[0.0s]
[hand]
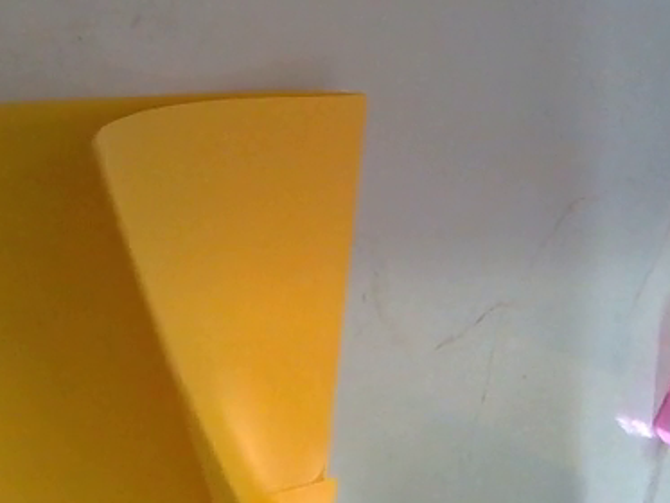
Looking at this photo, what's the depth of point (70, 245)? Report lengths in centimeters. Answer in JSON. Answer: {"result_cm": 12.1}
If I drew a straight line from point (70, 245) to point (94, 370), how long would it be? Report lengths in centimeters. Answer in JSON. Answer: {"result_cm": 2.6}
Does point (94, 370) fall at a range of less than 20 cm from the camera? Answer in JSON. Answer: {"result": true}
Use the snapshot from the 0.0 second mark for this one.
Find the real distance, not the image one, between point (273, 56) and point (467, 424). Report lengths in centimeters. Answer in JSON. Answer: {"result_cm": 15.7}
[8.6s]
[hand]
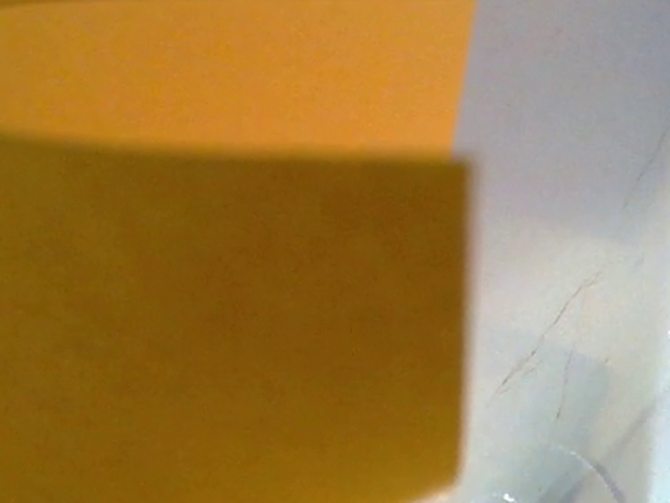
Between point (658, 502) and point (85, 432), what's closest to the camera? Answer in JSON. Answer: {"result": "point (85, 432)"}
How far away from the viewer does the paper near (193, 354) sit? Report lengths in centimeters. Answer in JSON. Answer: {"result_cm": 6.6}
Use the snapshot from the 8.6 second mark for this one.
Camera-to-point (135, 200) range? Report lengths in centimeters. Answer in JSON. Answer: {"result_cm": 5.9}
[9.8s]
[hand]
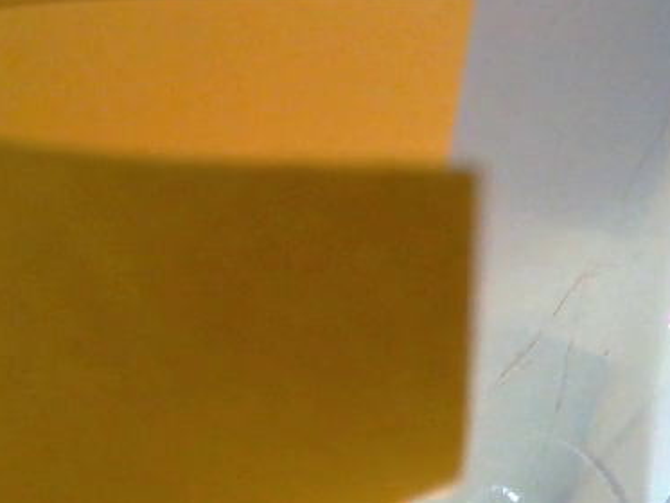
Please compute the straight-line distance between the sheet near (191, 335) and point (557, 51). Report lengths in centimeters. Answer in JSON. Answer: {"result_cm": 7.9}
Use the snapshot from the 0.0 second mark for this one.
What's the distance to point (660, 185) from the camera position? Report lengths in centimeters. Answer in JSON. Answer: {"result_cm": 32.4}
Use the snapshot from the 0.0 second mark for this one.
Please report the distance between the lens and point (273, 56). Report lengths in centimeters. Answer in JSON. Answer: {"result_cm": 14.6}
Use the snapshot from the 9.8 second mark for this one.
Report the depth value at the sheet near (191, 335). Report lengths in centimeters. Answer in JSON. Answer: {"result_cm": 6.1}
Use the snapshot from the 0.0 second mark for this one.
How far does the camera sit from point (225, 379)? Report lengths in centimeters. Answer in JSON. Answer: {"result_cm": 15.6}
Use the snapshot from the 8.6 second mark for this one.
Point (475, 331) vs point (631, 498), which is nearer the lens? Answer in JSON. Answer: {"result": "point (475, 331)"}
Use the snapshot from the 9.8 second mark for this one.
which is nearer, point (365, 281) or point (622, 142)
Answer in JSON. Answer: {"result": "point (365, 281)"}
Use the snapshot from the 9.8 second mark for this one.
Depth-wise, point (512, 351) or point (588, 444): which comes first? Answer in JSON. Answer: {"result": "point (512, 351)"}
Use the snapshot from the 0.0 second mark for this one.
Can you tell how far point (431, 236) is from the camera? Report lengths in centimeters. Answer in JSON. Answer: {"result_cm": 20.3}
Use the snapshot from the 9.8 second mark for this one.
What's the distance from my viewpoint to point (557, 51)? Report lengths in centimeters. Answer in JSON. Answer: {"result_cm": 11.3}
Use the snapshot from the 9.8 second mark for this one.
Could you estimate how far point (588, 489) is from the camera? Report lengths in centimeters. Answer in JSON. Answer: {"result_cm": 23.2}
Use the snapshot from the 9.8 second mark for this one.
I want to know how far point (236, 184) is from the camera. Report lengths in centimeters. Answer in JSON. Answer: {"result_cm": 6.1}
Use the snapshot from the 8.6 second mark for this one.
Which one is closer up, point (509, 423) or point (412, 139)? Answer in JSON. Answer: {"result": "point (412, 139)"}
